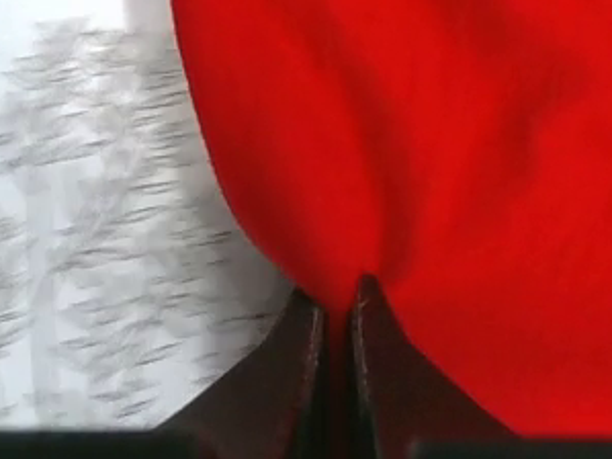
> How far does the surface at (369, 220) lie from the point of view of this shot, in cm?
About 13.8 cm.
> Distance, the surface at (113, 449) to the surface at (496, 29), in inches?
About 4.7 in.
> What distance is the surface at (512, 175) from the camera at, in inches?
About 5.6 in.
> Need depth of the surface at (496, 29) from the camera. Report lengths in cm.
About 13.8 cm.
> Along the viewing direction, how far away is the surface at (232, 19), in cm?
About 13.3 cm.
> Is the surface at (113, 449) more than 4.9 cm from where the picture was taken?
No.
